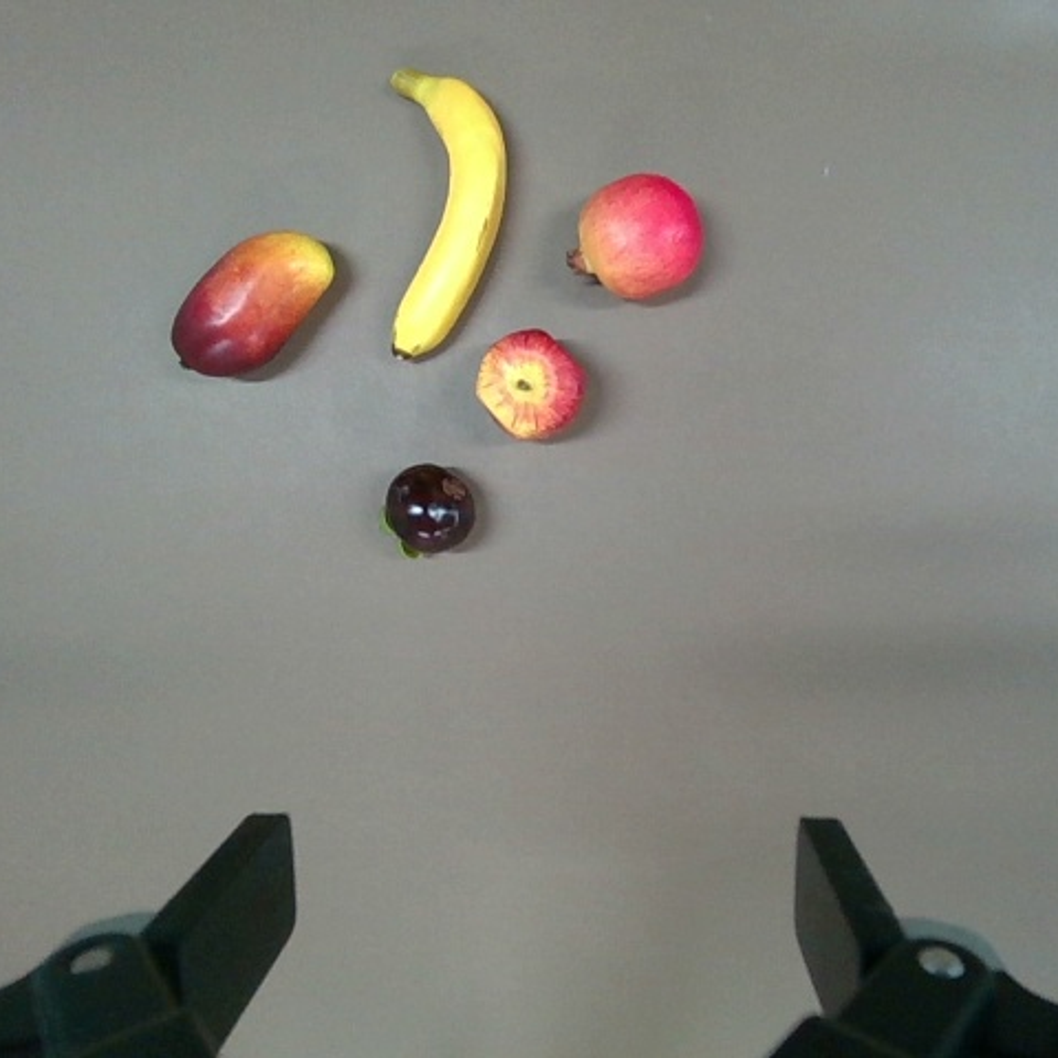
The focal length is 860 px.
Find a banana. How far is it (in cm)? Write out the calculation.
Location: (466, 122)
Opposite edges: (448, 77), (450, 329)
Size in the image = √((450 − 448)² + (329 − 77)²) = 252 px
Real size ≈ 16.2 cm
Depth = focal length × real size / size in the image = 860 × 16.2 / 252 = 55.3 cm
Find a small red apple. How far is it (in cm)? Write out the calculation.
Location: (530, 375)
Opposite edges: (493, 346), (569, 422)
Size in the image = √((569 − 493)² + (422 − 346)²) = 107 px
Real size ≈ 6.8 cm
Depth = focal length × real size / size in the image = 860 × 6.8 / 107 = 54.7 cm
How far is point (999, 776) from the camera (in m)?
0.610
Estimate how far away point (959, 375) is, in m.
0.581
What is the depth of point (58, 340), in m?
0.612
